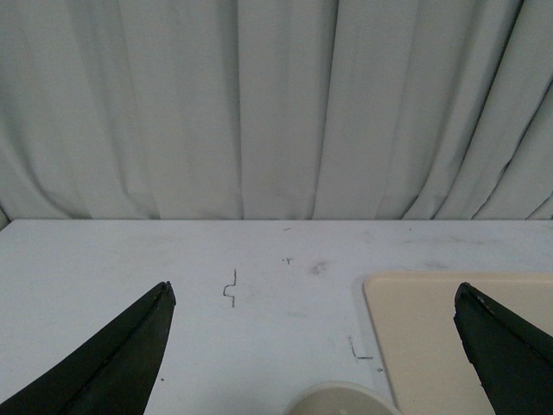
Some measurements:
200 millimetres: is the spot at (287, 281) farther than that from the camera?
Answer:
Yes
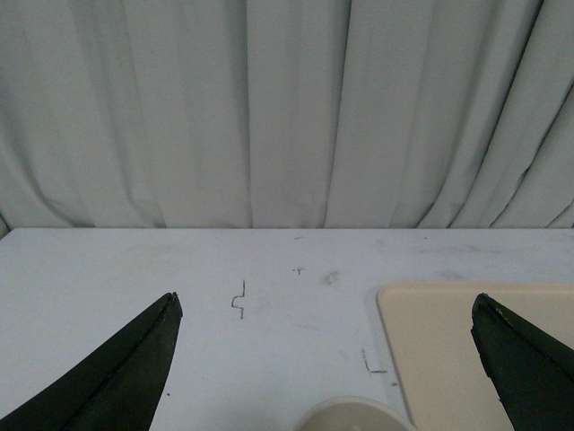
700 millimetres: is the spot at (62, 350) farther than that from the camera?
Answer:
No
